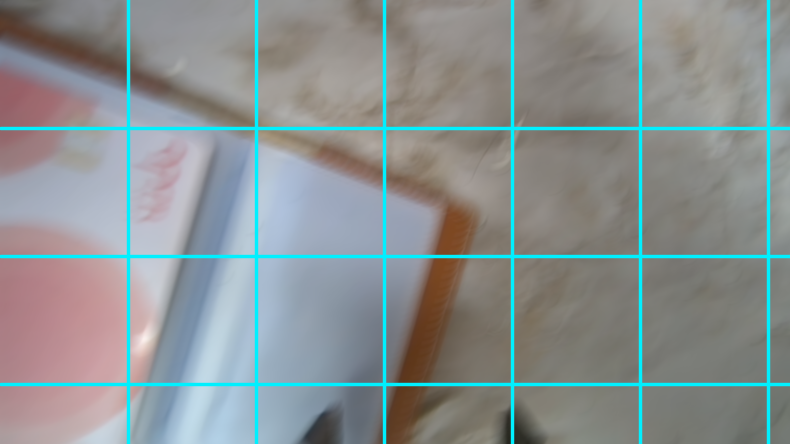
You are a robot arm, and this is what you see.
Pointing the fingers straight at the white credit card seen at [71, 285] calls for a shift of 8.6 cm left and 4.4 cm up.
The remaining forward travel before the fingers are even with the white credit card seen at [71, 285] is 0.6 cm.
